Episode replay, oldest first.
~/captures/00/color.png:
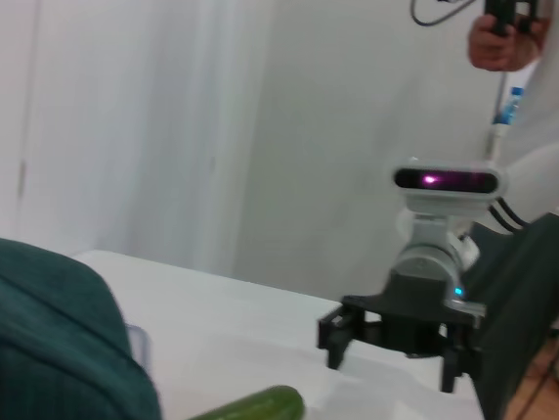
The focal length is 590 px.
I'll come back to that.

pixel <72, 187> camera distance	0.84m
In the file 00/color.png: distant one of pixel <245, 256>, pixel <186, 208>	Pixel <245, 256>
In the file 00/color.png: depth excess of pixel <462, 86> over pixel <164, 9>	0.67m
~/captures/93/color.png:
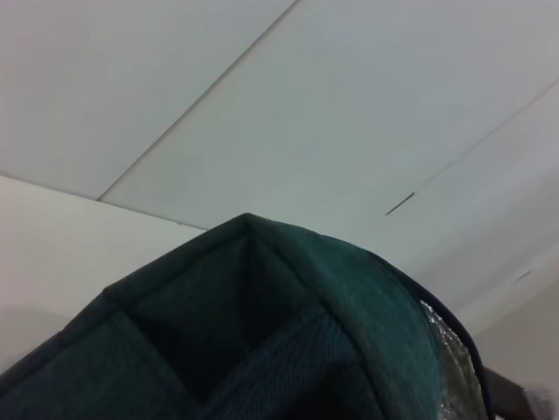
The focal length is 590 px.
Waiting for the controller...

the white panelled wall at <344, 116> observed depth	0.52m
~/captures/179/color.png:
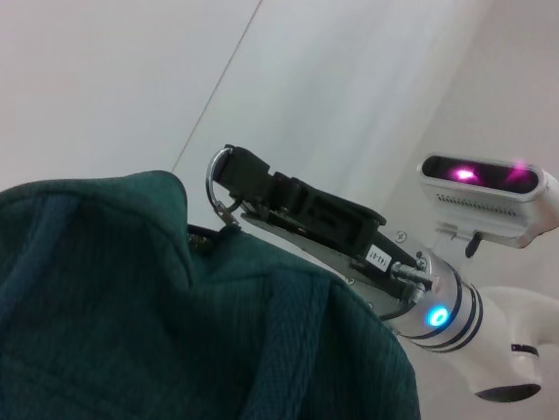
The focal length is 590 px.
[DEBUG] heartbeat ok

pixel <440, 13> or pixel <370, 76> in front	Pixel <370, 76>
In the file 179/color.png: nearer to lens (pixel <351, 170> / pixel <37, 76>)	Pixel <37, 76>
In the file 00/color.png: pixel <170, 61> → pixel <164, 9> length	0.09m
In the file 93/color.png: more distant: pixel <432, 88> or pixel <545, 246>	Pixel <545, 246>
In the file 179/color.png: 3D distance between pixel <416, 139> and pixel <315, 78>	0.77m
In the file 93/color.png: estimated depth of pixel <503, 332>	1.58m
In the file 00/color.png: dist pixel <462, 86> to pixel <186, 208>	0.86m
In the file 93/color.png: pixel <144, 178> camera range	0.47m
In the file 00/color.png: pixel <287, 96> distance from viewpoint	1.69m
